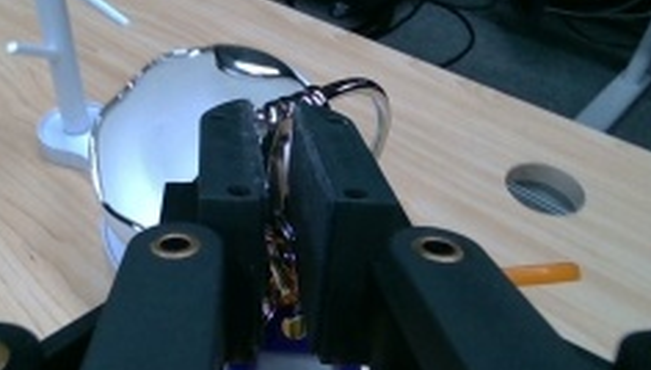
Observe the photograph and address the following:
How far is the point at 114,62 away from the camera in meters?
0.508

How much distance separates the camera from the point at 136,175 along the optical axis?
0.335m

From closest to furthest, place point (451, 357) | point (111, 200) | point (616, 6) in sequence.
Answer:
point (451, 357)
point (111, 200)
point (616, 6)

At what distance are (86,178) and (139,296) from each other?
374mm

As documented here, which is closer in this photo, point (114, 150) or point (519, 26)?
point (114, 150)

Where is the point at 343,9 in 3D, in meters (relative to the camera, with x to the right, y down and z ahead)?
(0.052, -0.523, 1.786)

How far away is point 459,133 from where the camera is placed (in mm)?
472

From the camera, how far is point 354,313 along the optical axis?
0.086 metres

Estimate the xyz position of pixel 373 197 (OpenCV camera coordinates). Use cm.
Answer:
(0.6, 0.1, 8.1)

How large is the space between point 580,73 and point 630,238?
1.463 metres

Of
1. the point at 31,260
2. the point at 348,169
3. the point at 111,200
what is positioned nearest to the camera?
the point at 348,169

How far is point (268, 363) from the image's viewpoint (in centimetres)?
9.6

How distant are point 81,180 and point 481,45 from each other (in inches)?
62.58

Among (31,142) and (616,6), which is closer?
(31,142)

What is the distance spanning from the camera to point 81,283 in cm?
34.4

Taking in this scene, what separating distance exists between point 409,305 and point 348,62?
0.476m

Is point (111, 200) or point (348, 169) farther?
point (111, 200)

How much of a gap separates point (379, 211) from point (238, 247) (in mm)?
19

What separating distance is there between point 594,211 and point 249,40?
0.308 m

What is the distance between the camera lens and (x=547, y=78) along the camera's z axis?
1.712 m

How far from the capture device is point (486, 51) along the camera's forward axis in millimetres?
1788

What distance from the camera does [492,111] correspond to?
493 mm

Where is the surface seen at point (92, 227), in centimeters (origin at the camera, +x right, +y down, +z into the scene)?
(-15.1, 2.8, 37.4)
